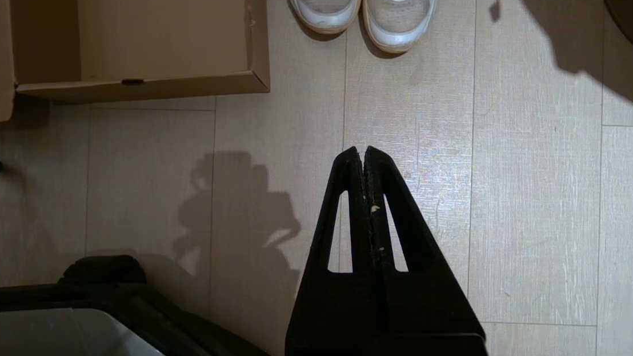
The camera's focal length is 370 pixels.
Q1. Of the box at x=256, y=32 and the point at x=243, y=324, which has the smaller depth?
A. the point at x=243, y=324
B. the box at x=256, y=32
A1. B

Q2. Report the depth value at the shoes at x=397, y=7.
A. 0.728 meters
B. 1.030 meters
C. 1.458 meters
D. 0.514 meters
A2. D

Q3. Need the closer of the point at x=49, y=344 and the point at x=490, y=312 to the camera.
A. the point at x=490, y=312
B. the point at x=49, y=344
A3. B

